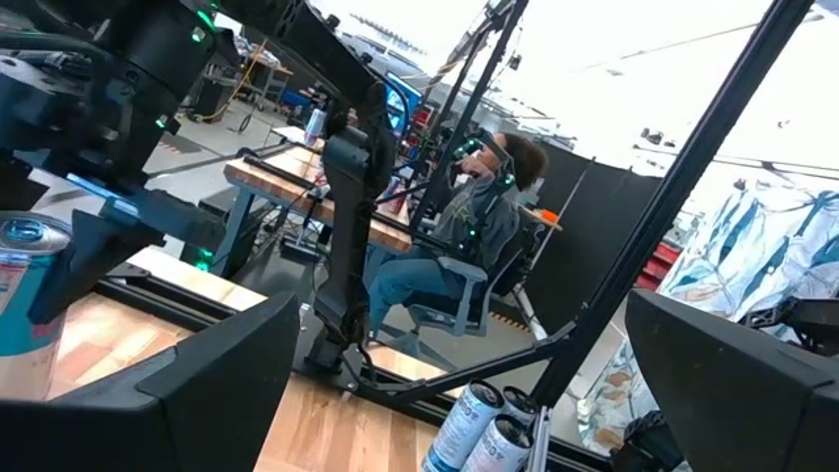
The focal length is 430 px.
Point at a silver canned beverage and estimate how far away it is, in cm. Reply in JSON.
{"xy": [519, 405], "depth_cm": 59.1}
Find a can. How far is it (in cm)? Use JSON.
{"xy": [33, 234], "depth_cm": 25.4}
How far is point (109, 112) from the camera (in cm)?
24.4
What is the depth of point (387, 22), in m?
4.919
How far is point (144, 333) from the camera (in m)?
0.612
